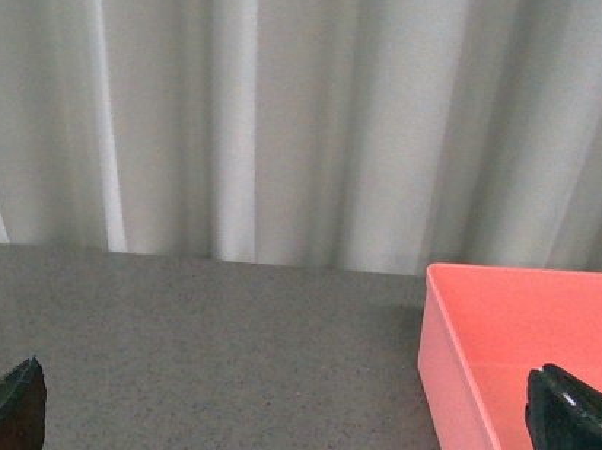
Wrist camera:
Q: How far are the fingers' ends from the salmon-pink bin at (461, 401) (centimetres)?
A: 34.7 centimetres
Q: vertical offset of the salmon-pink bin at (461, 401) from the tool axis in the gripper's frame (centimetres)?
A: 22.2 centimetres down
